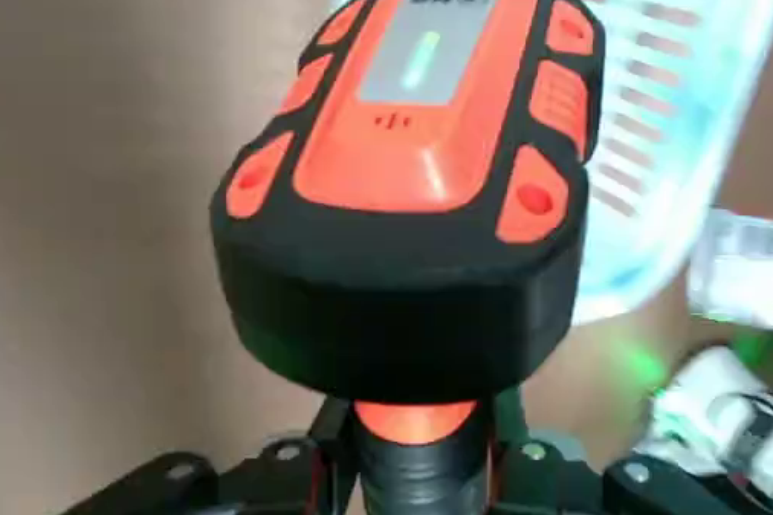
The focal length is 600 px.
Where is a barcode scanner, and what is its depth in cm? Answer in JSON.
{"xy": [399, 217], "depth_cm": 9.1}
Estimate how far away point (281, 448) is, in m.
0.110
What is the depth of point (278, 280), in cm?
8.7
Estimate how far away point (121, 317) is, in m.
0.423
